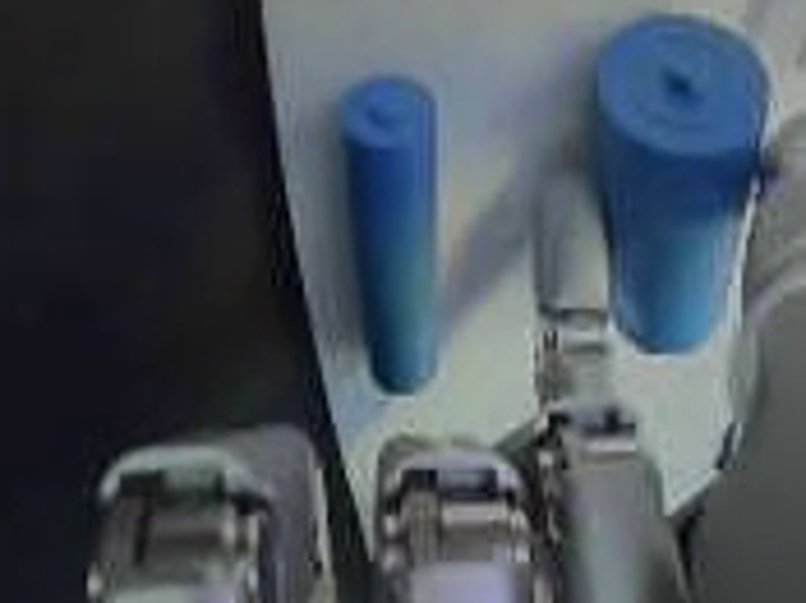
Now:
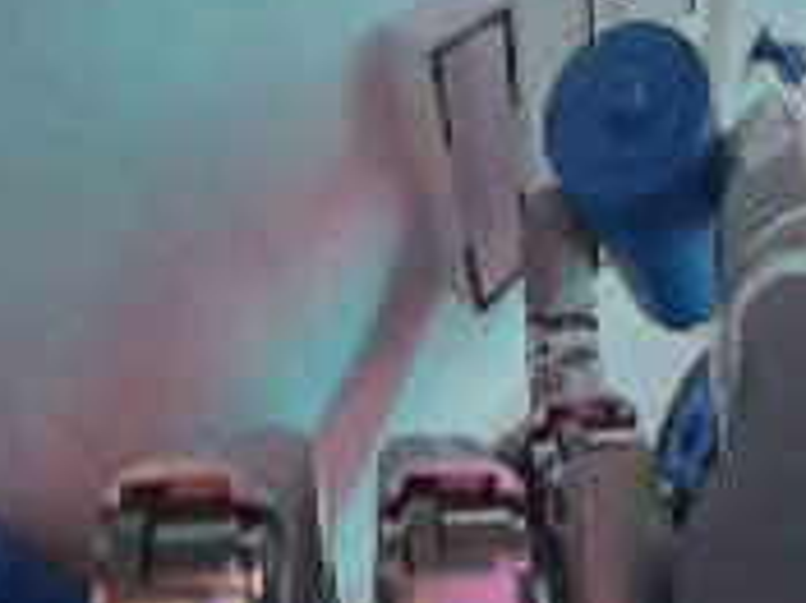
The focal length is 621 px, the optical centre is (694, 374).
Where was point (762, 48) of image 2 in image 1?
out of view
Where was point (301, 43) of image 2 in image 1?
out of view
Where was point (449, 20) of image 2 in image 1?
out of view
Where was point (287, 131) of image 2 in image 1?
out of view
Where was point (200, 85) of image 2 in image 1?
out of view
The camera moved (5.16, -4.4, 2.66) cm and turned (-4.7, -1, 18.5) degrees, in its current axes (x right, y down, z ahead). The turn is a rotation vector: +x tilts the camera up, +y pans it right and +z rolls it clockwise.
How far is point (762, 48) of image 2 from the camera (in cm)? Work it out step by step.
In image 1: out of view, so can't triangulate
Depth ≈ 21.5 cm
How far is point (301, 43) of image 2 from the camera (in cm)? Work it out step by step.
In image 1: out of view, so can't triangulate
Depth ≈ 8.4 cm
